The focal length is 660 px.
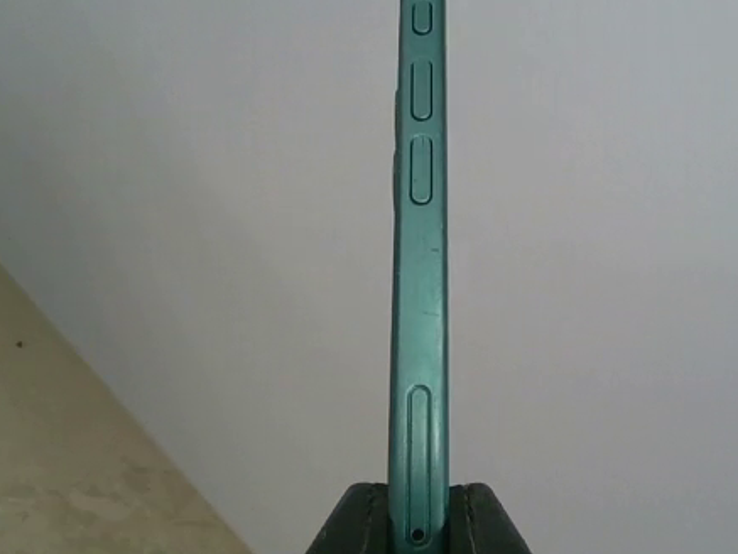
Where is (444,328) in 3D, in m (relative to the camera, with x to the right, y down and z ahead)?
(0.010, 0.007, 0.089)

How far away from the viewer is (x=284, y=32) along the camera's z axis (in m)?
0.460

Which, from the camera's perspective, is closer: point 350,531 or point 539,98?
point 350,531

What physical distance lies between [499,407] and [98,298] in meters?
0.332

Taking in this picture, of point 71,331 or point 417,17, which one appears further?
point 71,331

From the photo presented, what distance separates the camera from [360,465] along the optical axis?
0.544 m

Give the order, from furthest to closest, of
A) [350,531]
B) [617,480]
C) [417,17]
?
[617,480]
[417,17]
[350,531]

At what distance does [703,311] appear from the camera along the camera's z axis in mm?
454

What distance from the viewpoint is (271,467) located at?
0.561 meters

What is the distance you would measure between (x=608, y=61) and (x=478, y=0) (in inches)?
3.68

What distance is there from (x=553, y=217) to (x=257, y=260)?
22.2 centimetres

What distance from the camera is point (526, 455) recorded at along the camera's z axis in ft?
1.682

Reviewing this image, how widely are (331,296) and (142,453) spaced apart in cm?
21.1

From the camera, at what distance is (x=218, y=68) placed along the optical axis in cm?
47.7

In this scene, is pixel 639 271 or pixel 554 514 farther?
pixel 554 514

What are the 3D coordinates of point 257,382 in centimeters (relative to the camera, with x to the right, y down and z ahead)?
(-8.9, 8.5, 54.1)

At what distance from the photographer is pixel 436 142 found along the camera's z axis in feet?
0.323

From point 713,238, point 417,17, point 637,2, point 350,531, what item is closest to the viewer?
point 350,531

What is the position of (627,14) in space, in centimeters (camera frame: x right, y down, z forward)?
(16.5, -16.7, 41.2)

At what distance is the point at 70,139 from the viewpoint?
51.5 cm

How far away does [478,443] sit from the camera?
51.8 cm

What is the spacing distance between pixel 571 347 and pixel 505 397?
6.4 centimetres

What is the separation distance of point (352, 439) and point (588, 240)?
24.5 cm
